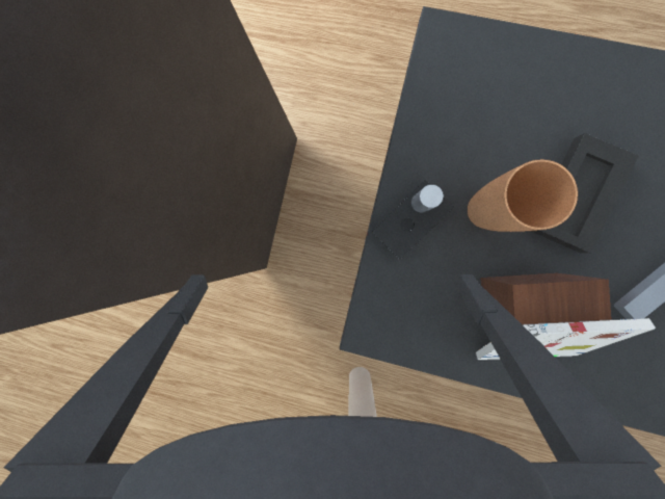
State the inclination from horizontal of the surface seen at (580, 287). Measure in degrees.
0
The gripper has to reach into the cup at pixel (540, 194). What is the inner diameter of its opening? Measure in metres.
0.07
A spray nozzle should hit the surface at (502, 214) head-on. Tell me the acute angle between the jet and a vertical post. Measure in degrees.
90
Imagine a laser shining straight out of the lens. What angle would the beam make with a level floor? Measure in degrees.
86
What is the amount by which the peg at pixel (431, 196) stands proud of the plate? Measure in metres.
0.05
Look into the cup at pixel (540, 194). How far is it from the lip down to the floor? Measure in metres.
0.11
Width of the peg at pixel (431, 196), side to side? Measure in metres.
0.03
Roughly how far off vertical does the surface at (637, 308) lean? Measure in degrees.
90
